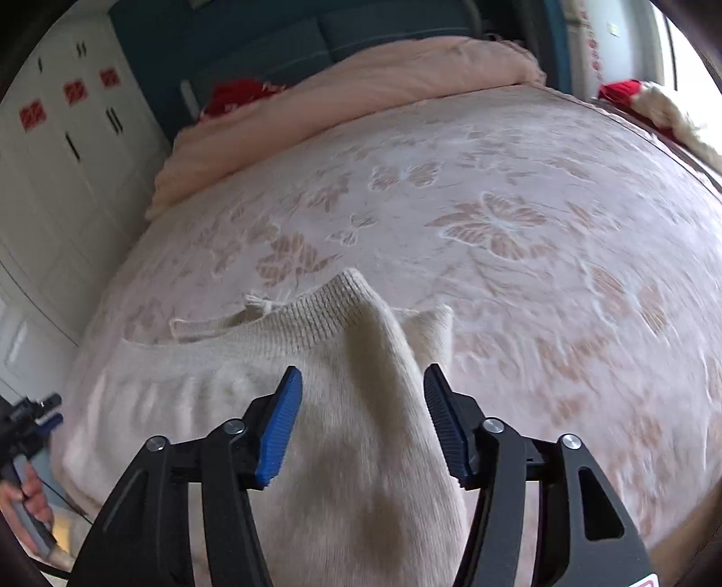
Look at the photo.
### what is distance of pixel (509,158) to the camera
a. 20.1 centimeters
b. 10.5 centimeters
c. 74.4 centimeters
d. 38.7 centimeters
d.

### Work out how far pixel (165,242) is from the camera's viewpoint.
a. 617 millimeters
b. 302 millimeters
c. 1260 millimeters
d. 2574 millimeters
a.

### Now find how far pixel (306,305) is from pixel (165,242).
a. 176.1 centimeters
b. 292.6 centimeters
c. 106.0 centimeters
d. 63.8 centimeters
d.

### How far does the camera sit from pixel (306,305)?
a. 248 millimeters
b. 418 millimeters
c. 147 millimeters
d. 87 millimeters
a.

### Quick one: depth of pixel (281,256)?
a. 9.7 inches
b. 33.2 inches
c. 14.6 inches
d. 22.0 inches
c.

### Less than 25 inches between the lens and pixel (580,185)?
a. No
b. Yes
b.

